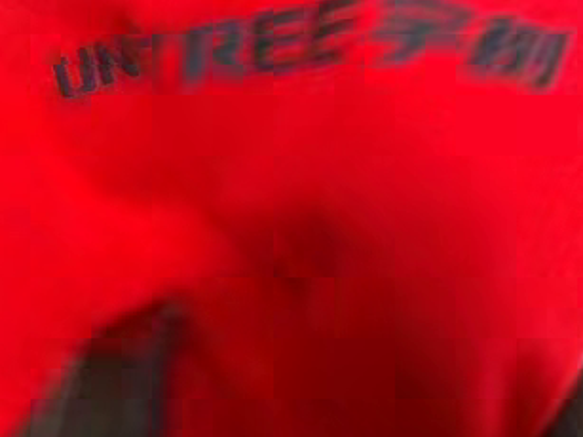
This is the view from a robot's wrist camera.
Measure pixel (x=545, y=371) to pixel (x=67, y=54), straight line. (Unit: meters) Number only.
0.060
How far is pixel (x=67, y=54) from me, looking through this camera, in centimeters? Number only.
8.4
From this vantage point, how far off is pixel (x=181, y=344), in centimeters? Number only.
8.8
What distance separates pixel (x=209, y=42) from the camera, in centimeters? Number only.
7.6
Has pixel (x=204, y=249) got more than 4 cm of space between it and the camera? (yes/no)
yes
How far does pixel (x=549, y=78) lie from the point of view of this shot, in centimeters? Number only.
6.7
